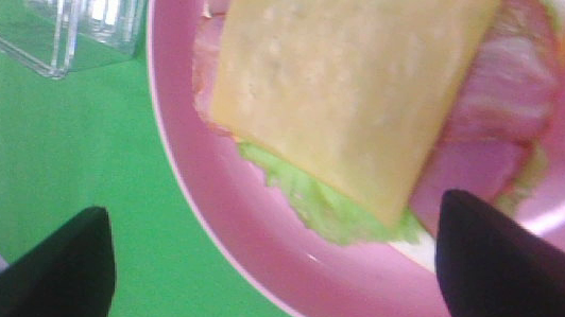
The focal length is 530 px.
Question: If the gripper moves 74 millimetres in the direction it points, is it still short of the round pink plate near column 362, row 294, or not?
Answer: no

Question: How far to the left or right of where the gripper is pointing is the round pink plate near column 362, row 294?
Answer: right by 0.038 metres

